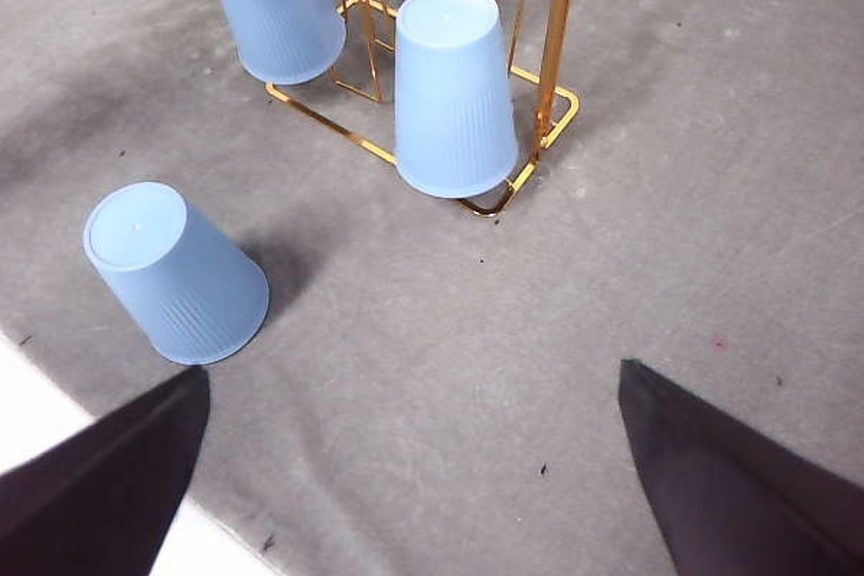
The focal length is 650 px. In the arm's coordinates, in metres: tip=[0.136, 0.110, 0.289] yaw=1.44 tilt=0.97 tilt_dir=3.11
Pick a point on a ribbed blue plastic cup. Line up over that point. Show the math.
Ribbed blue plastic cup: pixel (186, 283)
Going straight down, the gripper lands at: (483, 567)
Error right in the image ~ -0.152 m
Error up in the image ~ 0.130 m
Image right, in the arm's axes = (cos(yaw), sin(yaw)) = (cos(1.44), sin(1.44)) = (0.130, 0.991)
Image up, in the arm's axes = (-sin(yaw), cos(yaw)) = (-0.991, 0.130)
Move = error right * image right + error up * image up = -0.152 * (0.130, 0.991) + 0.130 * (-0.991, 0.130) = (-0.149, -0.134) m
Goal = tip + move = (0.136, 0.110) + (-0.149, -0.134) = (-0.013, -0.024) m
Distance to move = sqrt((-0.149)**2 + (-0.134)**2) = 0.200 m
Already lined up (within 0.02 m)? 0.200 >= 0.02, so no
